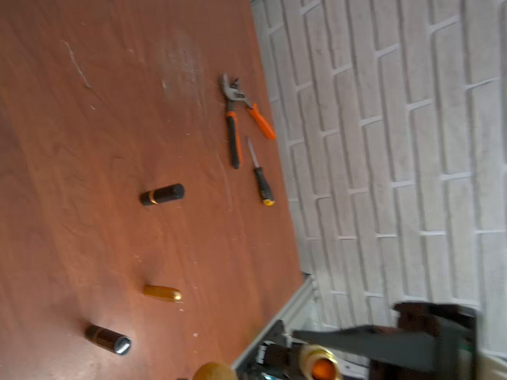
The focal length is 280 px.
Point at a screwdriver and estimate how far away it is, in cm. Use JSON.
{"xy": [266, 196], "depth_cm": 66.7}
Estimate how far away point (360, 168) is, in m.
0.680
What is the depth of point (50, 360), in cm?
33.0
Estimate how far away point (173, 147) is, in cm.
47.8
